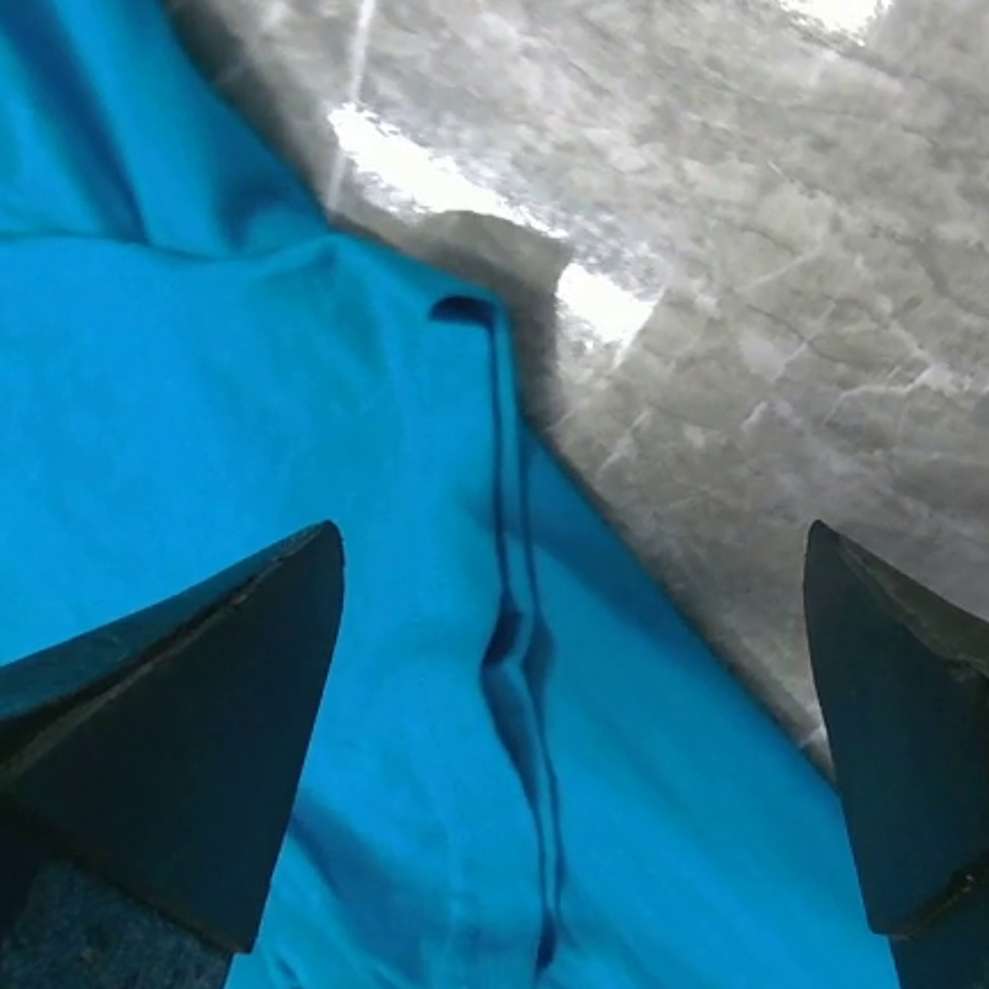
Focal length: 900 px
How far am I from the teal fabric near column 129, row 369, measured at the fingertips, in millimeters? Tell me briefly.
That's about 112 mm.
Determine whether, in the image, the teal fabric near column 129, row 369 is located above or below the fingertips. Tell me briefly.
In the image, the teal fabric near column 129, row 369 is above the fingertips.
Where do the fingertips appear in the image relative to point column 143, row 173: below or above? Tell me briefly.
In the image, the fingertips are below point column 143, row 173.
